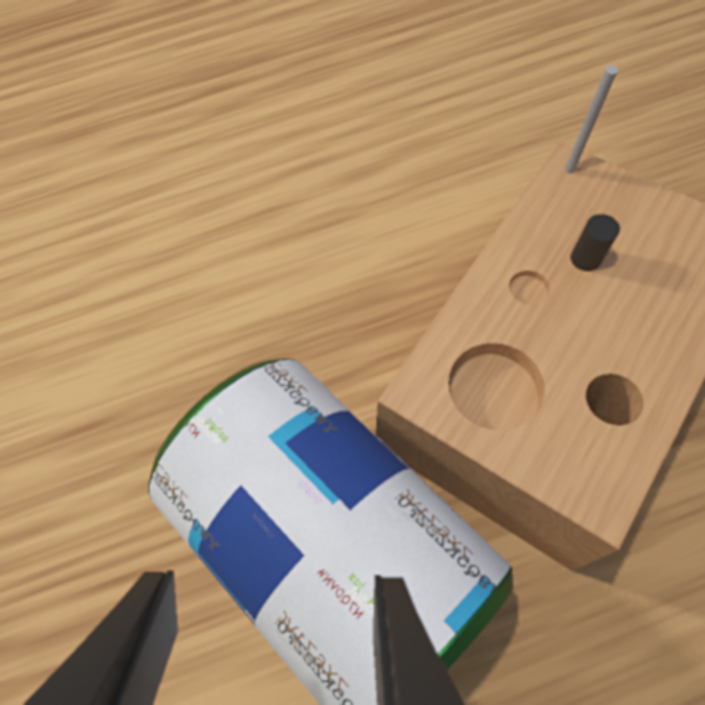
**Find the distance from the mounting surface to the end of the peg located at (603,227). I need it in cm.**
2 cm

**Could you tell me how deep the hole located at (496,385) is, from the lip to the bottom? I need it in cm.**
1 cm

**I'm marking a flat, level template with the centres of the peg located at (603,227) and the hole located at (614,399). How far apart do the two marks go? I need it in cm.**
6 cm

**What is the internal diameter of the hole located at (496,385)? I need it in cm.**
3 cm

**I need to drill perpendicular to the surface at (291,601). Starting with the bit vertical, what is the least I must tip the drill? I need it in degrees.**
38 deg

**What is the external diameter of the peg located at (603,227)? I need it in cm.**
1 cm

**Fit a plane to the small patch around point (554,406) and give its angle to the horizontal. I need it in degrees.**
0 deg

